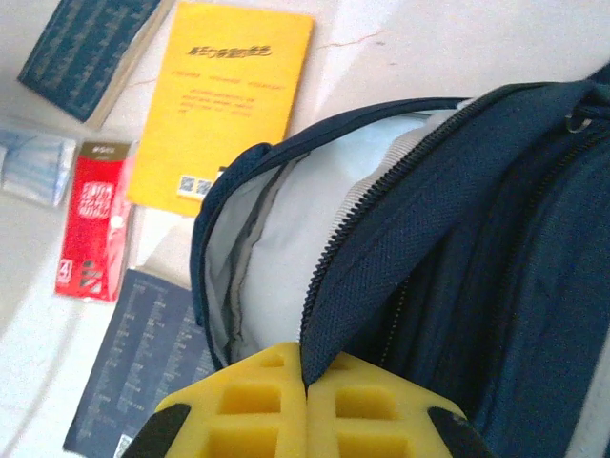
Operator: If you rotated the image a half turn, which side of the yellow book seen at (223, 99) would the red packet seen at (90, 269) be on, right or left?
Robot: right
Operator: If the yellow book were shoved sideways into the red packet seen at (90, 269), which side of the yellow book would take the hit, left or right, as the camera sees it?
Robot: left
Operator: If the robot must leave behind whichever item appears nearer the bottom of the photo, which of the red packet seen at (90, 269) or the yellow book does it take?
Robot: the yellow book
